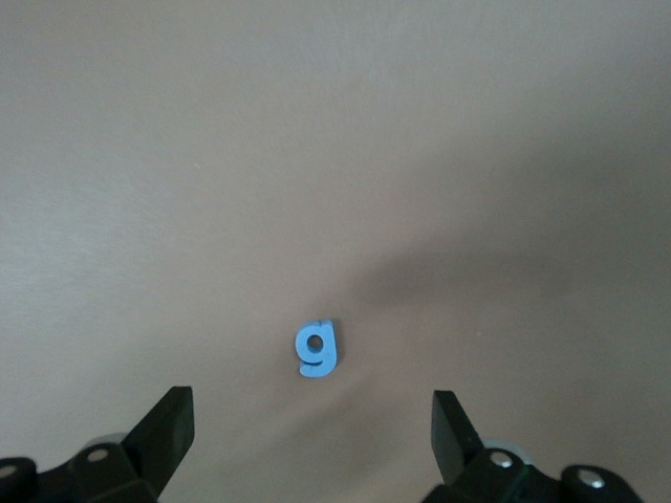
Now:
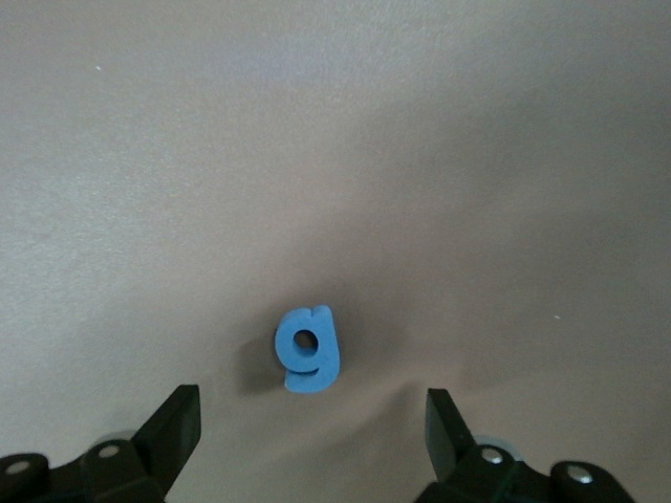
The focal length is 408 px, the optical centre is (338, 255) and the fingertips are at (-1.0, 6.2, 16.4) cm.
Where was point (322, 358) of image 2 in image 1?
[325, 354]
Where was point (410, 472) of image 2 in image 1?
[379, 439]
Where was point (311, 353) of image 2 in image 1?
[318, 351]
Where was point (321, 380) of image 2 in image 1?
[323, 369]
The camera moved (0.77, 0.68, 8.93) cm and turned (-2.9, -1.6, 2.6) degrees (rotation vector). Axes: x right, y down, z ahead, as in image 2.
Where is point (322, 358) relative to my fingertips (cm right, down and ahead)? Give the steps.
Same point in image 1: (325, 354)
Lens distortion: small
Without the rotation = (325, 354) rotated by (2.9, 1.6, -2.6) degrees = (340, 333)
Shift in y = 333 - 358 = -25 px
Pixels from centre = 333 - 255 = 78 px
Depth = (focal length * move down - pixels from centre * move ahead) / shift = (408 * 0.68 - 78 * 8.93) / (-25) = (277.44 - 696.54) / (-25) = -419.1 / (-25) = 16.8 cm
Right of the camera = (x - centre x) * depth / focal length = (322 - 338) * 16.8 / 408 = -0.7 cm
Down from the camera = (y - centre y) * depth / focal length = (358 - 255) * 16.8 / 408 = 4.2 cm
From the fingertips = (right, down, depth) - fingertips = (-0.7, 4.2, 16.8) - (-1.0, 6.2, 16.4) = (0.3, -2.0, 0.4) cm
Would the fingertips close on that exact spot? no
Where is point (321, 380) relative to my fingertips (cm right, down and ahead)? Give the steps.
Same point in image 1: (323, 369)
Lens distortion: small
Without the rotation = (323, 369) rotated by (2.9, 1.6, -2.6) degrees = (339, 347)
Shift in y = 347 - 380 = -33 px
Pixels from centre = 347 - 255 = 92 px
Depth = (focal length * move down - pixels from centre * move ahead) / shift = (408 * 0.68 - 92 * 8.93) / (-33) = (277.44 - 821.56) / (-33) = -544.12 / (-33) = 16.5 cm
Right of the camera = (x - centre x) * depth / focal length = (321 - 338) * 16.5 / 408 = -0.7 cm
Down from the camera = (y - centre y) * depth / focal length = (380 - 255) * 16.5 / 408 = 5.1 cm
From the fingertips = (right, down, depth) - fingertips = (-0.7, 5.1, 16.5) - (-1.0, 6.2, 16.4) = (0.3, -1.1, 0.1) cm
Would the fingertips close on that exact spot? maybe
